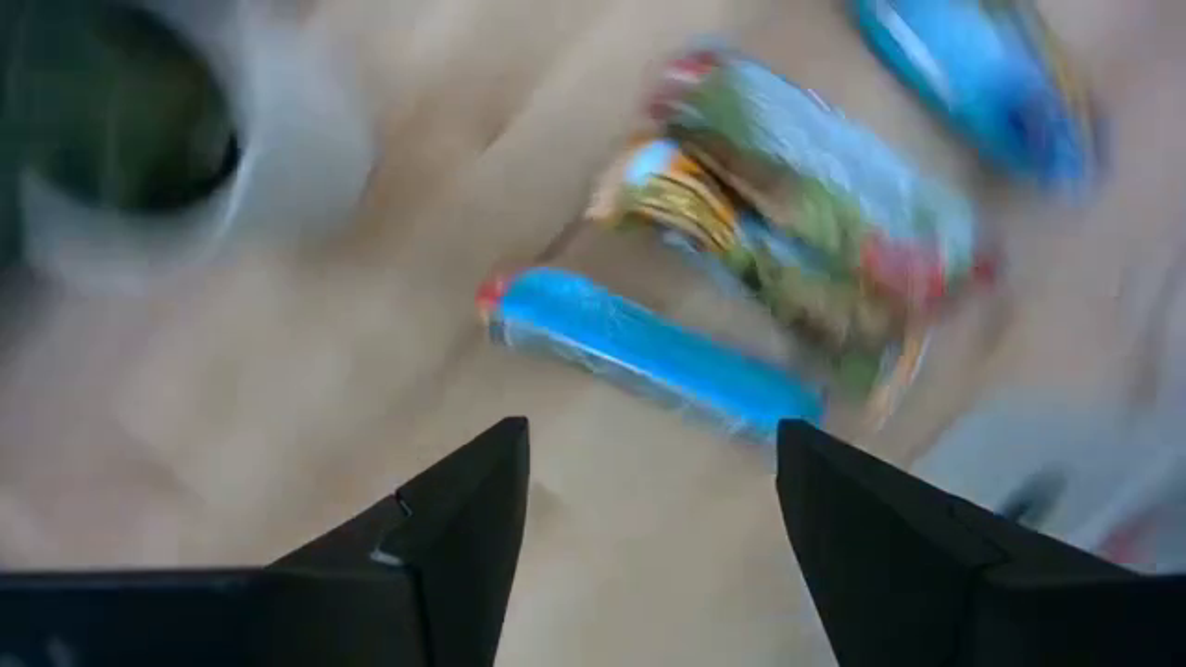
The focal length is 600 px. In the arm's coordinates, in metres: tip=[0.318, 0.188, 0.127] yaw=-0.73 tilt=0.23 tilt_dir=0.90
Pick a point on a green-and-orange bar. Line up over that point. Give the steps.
Green-and-orange bar: pixel (810, 236)
Where the gripper would land: (634, 366)
Error right in the picture ≈ 0.058 m
Error up in the picture ≈ 0.041 m
Picture right, in the arm's axes = (cos(yaw), sin(yaw)) = (cos(-0.73), sin(-0.73)) = (0.745, -0.667)
Picture up, in the arm's axes = (-sin(yaw), cos(yaw)) = (0.667, 0.745)
Move = error right · picture right + error up · picture up = 0.058 · (0.745, -0.667) + 0.041 · (0.667, 0.745) = (0.071, -0.008) m
Target = tip + move = (0.318, 0.188) + (0.071, -0.008) = (0.389, 0.180) m
Length of the move = √(0.071² + (-0.008)²) = 0.071 m
Lined up before moving (within 0.02 m)? 0.071 ≥ 0.02, so no
